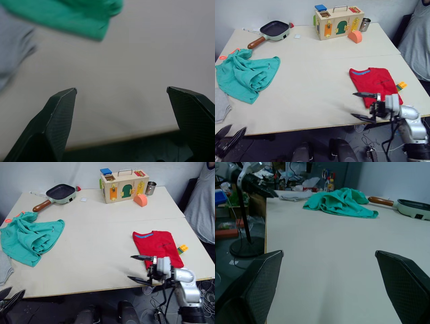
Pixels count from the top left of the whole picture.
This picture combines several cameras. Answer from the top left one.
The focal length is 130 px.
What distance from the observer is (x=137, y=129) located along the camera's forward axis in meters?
0.116

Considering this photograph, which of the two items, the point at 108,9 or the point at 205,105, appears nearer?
the point at 205,105

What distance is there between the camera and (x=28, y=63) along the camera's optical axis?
0.462 feet

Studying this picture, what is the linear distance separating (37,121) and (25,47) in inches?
5.03

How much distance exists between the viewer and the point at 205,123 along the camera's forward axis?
0.202 ft

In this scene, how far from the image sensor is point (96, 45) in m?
0.175

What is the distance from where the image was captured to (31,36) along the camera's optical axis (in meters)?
0.165

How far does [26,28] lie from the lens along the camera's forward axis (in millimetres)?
174

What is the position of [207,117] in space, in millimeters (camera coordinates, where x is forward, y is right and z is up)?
(61, 47, -17)

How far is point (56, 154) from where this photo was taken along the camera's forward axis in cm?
6.2

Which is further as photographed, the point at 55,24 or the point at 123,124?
the point at 55,24

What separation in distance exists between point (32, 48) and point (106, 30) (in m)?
0.104

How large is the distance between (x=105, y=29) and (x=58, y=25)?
0.068m

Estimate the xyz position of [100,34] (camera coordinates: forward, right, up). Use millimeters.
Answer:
(192, -10, 67)

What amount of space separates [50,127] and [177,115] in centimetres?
7.8

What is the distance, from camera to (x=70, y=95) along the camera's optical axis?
0.085 metres

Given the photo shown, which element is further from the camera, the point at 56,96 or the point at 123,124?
the point at 123,124
